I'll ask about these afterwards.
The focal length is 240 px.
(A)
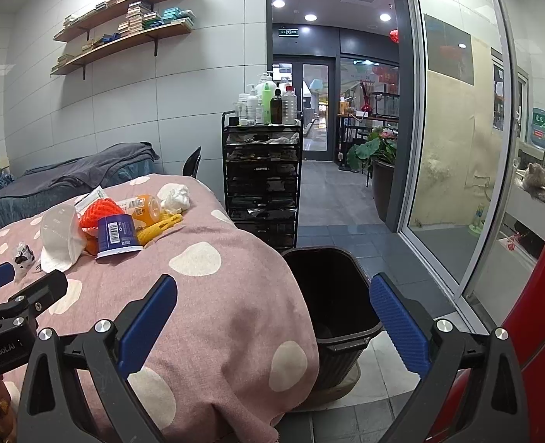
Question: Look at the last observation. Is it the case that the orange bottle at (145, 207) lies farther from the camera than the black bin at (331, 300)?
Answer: No

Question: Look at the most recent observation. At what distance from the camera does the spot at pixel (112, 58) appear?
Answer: 109.6 centimetres

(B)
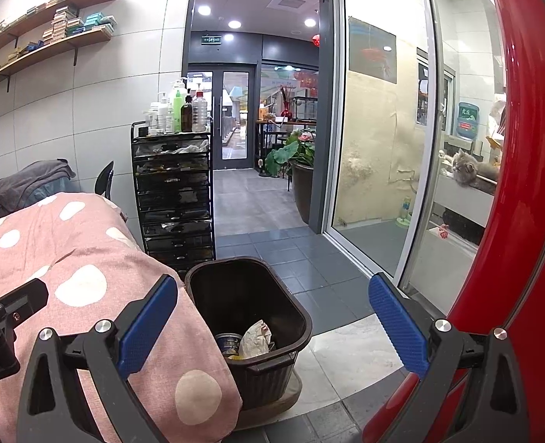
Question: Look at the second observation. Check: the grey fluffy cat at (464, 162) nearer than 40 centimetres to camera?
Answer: No

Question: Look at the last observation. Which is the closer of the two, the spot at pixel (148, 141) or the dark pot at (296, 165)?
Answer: The spot at pixel (148, 141)

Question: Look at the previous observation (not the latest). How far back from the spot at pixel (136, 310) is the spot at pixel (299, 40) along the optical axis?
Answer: 332.7 centimetres

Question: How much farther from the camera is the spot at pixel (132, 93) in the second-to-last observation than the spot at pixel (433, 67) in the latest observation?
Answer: 56.6 centimetres

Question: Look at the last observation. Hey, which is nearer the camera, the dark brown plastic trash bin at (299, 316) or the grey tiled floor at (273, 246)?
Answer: The dark brown plastic trash bin

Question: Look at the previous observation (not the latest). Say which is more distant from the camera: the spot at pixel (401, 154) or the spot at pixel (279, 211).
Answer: The spot at pixel (401, 154)

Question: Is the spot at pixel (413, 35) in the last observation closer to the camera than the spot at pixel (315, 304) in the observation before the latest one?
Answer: No

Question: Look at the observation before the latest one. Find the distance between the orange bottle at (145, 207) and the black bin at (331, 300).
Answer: 56.5 centimetres

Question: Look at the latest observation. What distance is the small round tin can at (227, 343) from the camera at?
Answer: 60.0 centimetres

